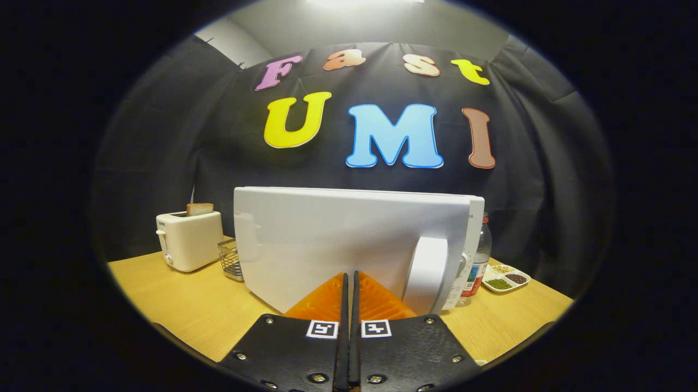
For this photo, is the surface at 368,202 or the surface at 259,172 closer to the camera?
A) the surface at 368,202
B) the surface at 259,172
A) the surface at 368,202
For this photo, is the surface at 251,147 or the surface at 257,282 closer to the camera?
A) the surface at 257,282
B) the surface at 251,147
A) the surface at 257,282
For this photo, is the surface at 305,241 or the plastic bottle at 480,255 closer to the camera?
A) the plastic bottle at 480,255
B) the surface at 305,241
B) the surface at 305,241
